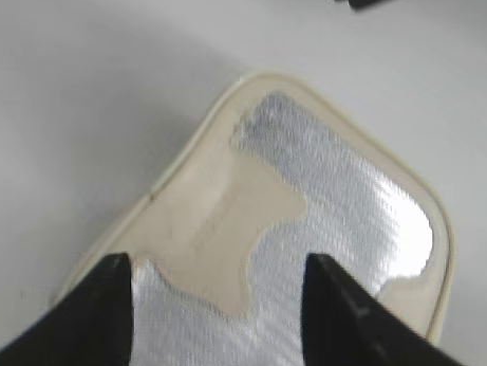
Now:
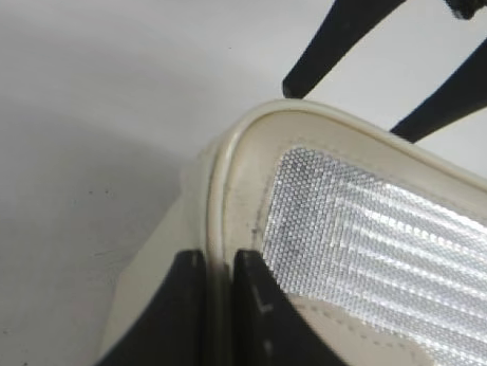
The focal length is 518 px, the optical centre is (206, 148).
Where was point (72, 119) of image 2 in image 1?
[162, 106]
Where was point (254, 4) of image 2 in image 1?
[309, 63]
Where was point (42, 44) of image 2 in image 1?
[158, 62]
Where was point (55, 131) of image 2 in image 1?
[150, 111]
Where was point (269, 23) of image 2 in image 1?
[317, 77]
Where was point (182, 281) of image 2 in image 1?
on the gripper
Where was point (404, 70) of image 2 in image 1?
[417, 128]
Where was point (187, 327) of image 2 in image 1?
on the gripper
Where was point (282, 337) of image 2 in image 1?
on the gripper
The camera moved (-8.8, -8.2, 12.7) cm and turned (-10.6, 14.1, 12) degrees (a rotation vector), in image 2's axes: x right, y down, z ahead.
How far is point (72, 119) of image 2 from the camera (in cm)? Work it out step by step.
In image 1: (162, 106)
Lens distortion: small
Without the rotation = (162, 106) rotated by (10.6, -14.1, -12) degrees = (6, 27)
Disparity in y = 27 - 119 = -92 px
Pixels from centre = 27 - 148 = -121 px
Depth = (focal length × move down - pixels from centre × move ahead) / disparity = (518 × (-8.2) - (-121) × 12.7) / (-92) = (-4247.6 - (-1536.7)) / (-92) = -2710.9 / (-92) = 29.5 cm
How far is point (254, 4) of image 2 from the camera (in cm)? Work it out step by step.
In image 1: (309, 63)
Lens distortion: small
Without the rotation = (309, 63) rotated by (10.6, -14.1, -12) degrees = (152, -45)
Disparity in x = 152 - 254 = -102 px
Pixels from centre = 152 - 206 = -54 px
Depth = (focal length × move right - pixels from centre × move ahead) / disparity = (518 × (-8.8) - (-54) × 12.7) / (-102) = (-4558.4 - (-685.8)) / (-102) = -3872.6 / (-102) = 38.0 cm
